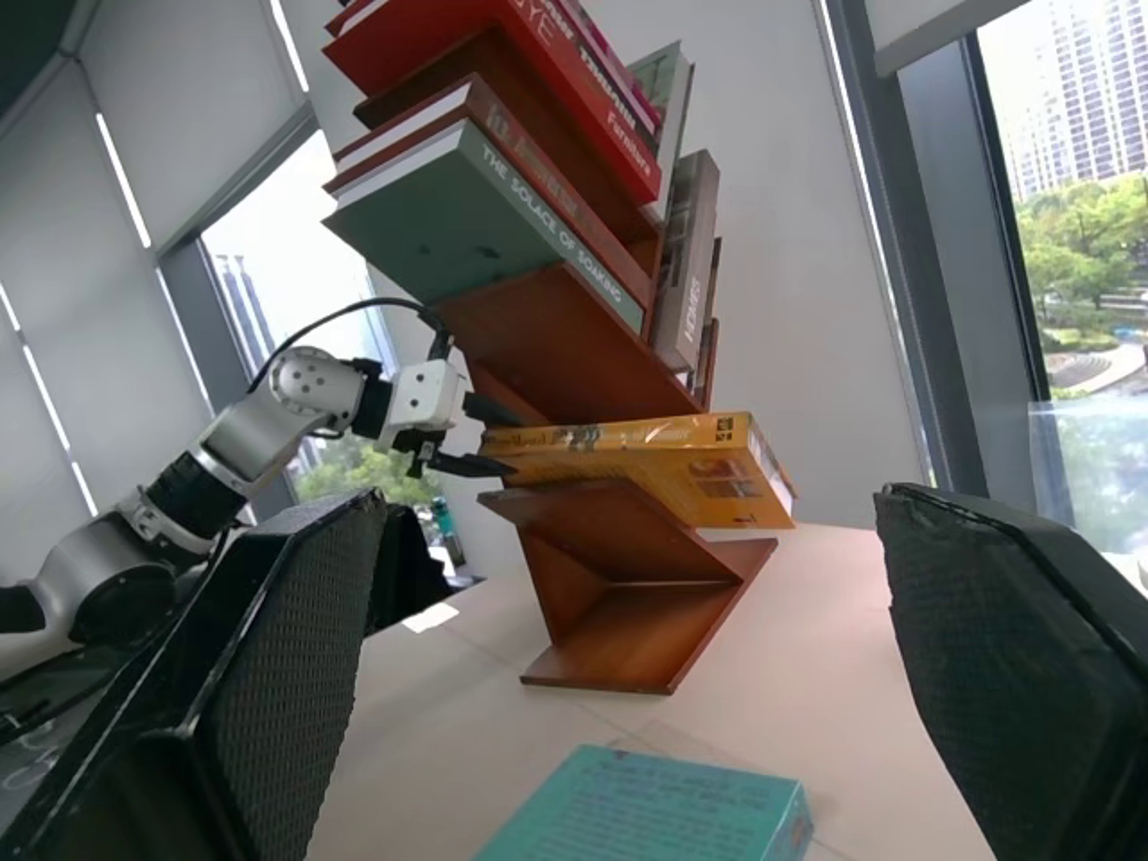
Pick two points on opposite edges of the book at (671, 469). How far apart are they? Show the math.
Physical size: about 20.6 cm
Edge pixels: (517, 469), (782, 469)
Apparent size = 782 - 517 = 265 px
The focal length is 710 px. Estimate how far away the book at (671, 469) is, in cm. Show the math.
Depth = focal length * physical size / apparent size = 710 * 20.6 / 265 = 55.2 cm
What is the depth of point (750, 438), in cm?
48.2
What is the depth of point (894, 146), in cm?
79.8
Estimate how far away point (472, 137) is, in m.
0.476
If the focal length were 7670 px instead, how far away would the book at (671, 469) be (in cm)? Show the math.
Depth = focal length * physical size / apparent size = 7670 * 20.6 / 265 = 596.2 cm
